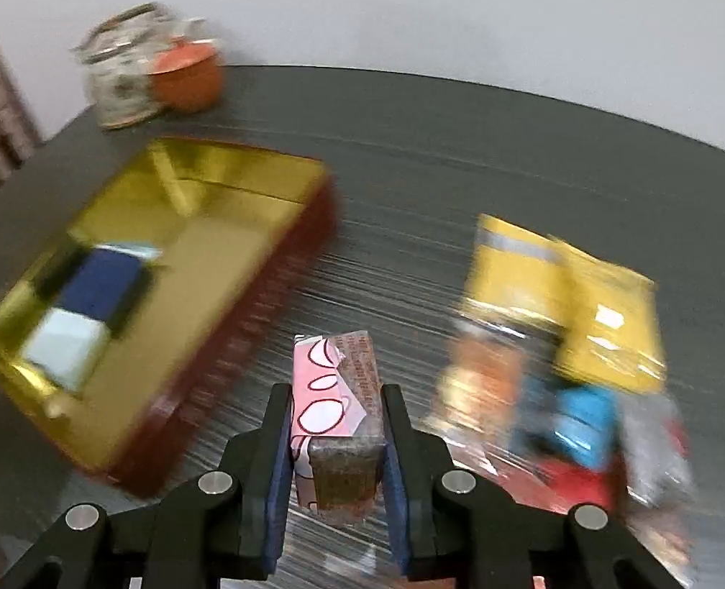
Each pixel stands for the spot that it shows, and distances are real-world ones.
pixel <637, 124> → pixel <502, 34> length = 17 cm
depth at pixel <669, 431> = 17 cm
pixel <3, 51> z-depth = 64 cm
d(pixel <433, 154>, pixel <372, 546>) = 29 cm
